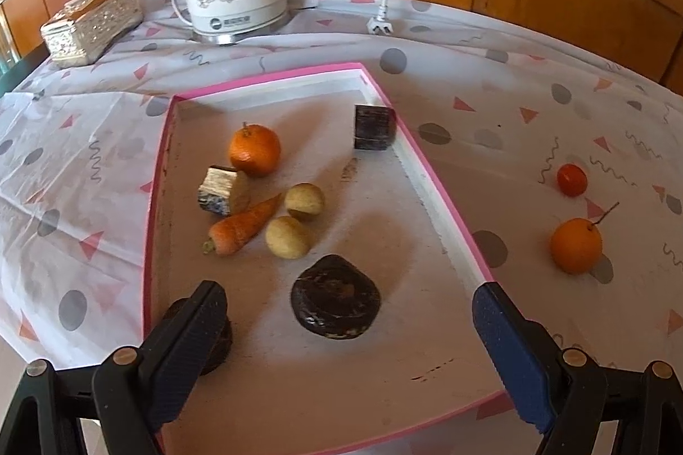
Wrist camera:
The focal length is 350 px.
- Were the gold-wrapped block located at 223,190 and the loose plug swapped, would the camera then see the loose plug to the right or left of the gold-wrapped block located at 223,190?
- Left
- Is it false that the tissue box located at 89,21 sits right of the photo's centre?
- Yes
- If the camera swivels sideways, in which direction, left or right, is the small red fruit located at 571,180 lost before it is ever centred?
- Left
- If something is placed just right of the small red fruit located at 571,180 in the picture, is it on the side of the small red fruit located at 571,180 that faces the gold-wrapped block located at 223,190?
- No
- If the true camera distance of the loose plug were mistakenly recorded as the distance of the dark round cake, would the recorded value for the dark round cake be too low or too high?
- Too high
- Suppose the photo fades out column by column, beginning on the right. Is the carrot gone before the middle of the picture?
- No
